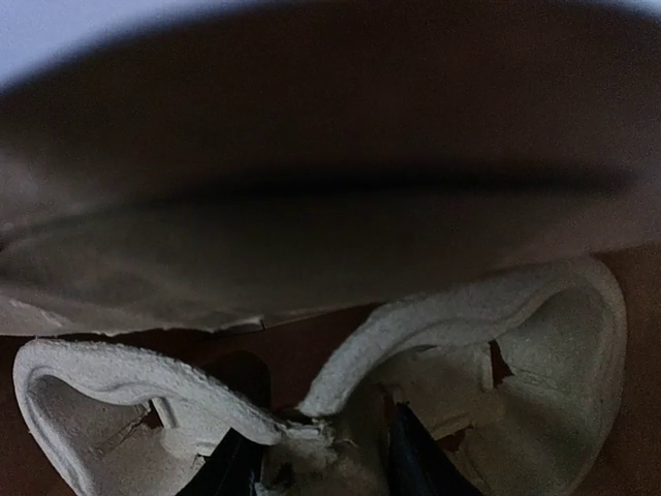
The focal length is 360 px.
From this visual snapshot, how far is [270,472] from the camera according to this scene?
0.074 meters

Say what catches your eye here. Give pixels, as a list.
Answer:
- pale moulded-pulp cup carrier [485, 331]

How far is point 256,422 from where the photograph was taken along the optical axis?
0.230 feet

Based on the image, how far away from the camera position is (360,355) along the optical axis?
0.222 ft

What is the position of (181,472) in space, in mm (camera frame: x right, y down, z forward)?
(-54, 88, 111)

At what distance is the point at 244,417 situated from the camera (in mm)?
70

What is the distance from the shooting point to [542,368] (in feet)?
0.363

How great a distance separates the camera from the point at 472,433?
115 millimetres

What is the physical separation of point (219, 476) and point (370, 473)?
0.035 metres

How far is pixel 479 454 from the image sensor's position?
0.111 metres

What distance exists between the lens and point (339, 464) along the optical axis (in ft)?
0.236

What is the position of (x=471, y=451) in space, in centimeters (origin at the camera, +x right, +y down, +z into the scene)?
(5.7, 7.9, 11.3)

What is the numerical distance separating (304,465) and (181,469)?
7.2cm
